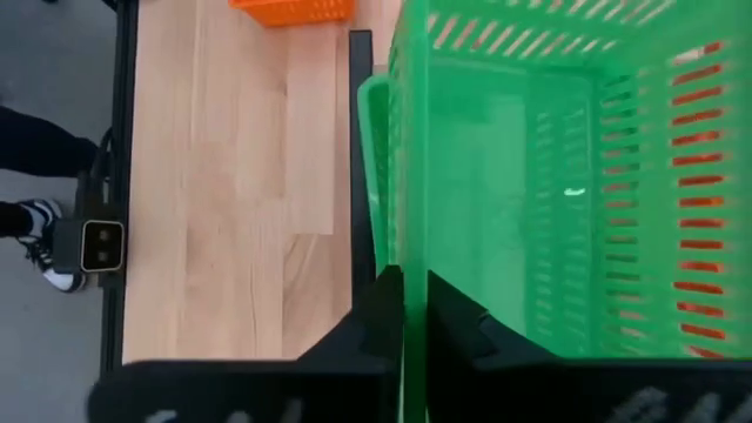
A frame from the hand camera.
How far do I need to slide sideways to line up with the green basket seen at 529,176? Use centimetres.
Something like 7.3 centimetres to the right.
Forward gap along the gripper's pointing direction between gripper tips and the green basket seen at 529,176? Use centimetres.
10.1 centimetres or so.
